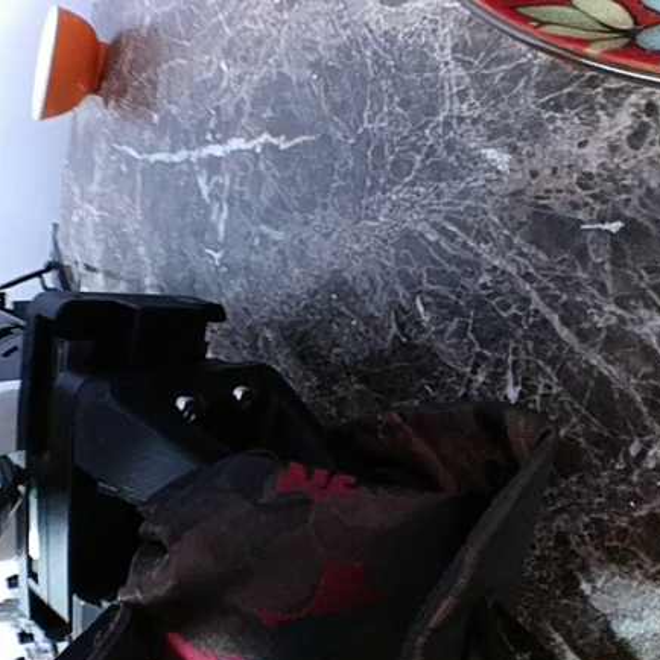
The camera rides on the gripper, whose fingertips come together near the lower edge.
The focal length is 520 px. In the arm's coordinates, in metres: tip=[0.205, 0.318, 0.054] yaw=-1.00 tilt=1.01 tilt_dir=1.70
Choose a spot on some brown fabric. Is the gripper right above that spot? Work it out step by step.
Brown fabric: pixel (282, 578)
Where the gripper would land: (452, 566)
Error right in the image ≈ 0.008 m (measured parallel to the ground, though from here the point appears left of the landing spot)
Error up in the image ≈ 0.018 m (measured parallel to the ground, though from here the point appears below the landing spot)
Image right, in the arm's axes = (cos(yaw), sin(yaw)) = (cos(-1.00), sin(-1.00)) = (0.540, -0.841)
Image up, in the arm's axes = (-sin(yaw), cos(yaw)) = (0.841, 0.540)
Move = error right · image right + error up · image up = 0.008 · (0.540, -0.841) + 0.018 · (0.841, 0.540) = (0.019, 0.003) m
Target = tip + move = (0.205, 0.318) + (0.019, 0.003) = (0.224, 0.321) m
Distance to move = √(0.019² + 0.003²) = 0.019 m
Lined up (within 0.02 m)? 0.019 < 0.02, so yes
